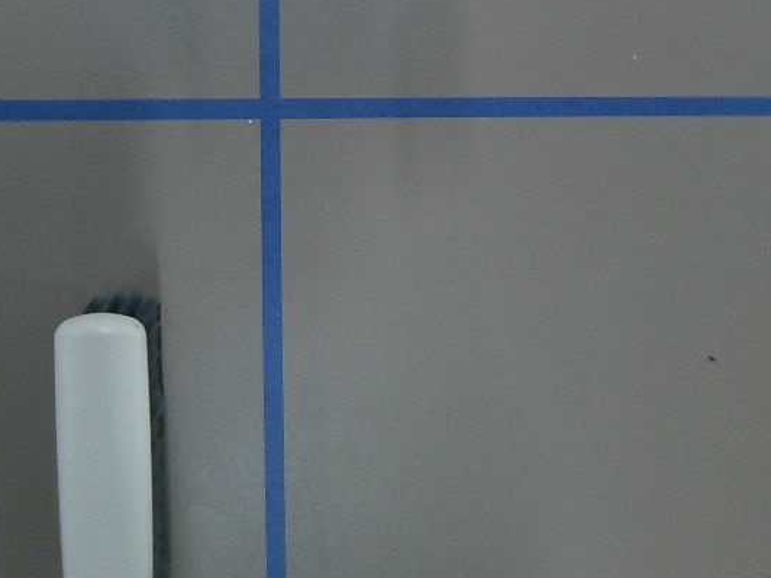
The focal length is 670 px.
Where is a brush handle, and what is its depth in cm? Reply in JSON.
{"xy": [102, 378], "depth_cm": 27.6}
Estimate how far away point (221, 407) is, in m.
0.336
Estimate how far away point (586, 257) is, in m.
0.345
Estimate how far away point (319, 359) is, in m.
0.338
